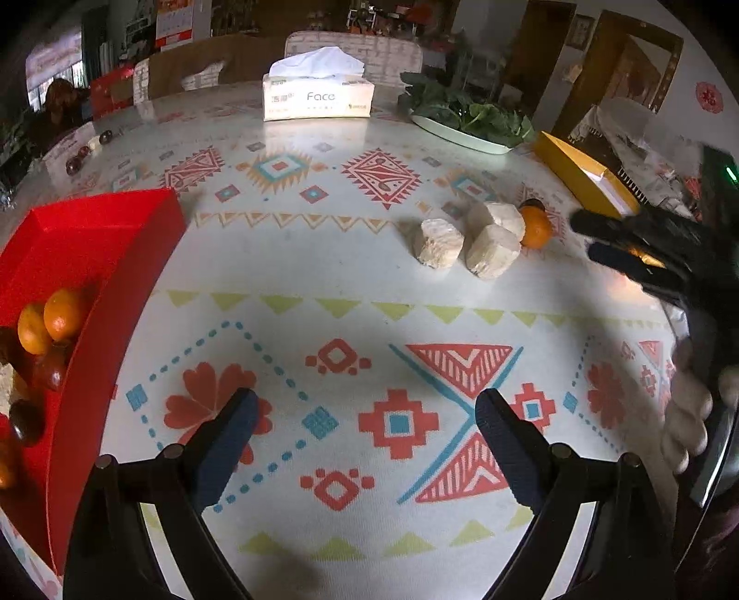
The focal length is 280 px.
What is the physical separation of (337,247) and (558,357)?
0.16 m

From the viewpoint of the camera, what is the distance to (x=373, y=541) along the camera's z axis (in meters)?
0.09

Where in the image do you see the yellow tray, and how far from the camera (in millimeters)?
[581, 177], 301 millimeters

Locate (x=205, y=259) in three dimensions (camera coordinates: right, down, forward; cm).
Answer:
(-10.2, -3.3, 15.7)

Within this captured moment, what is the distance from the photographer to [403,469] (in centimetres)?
11.2

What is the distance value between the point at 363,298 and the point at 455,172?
20.0 cm

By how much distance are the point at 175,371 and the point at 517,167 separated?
17.26 inches

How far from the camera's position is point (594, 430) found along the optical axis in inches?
5.12

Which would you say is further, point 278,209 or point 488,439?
point 278,209

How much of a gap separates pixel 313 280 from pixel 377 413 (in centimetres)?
8.1

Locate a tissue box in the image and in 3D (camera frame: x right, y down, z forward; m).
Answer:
(316,99), at (-0.063, -0.259, 0.274)

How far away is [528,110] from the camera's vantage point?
2225 millimetres

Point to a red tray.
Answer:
(97,217)

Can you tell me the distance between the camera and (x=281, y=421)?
11.5 centimetres

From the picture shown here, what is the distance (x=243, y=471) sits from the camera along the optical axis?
0.327 ft

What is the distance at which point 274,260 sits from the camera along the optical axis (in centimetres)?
16.3

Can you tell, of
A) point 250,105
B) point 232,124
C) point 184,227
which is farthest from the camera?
point 250,105

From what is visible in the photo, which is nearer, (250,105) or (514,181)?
(514,181)

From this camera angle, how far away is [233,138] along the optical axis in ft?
0.83

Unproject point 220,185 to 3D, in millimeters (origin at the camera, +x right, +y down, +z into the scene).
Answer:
(-124, -106, 199)

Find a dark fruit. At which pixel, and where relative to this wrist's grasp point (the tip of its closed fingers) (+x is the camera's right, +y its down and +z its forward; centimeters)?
(534,203), offset (15.3, -13.4, 8.5)
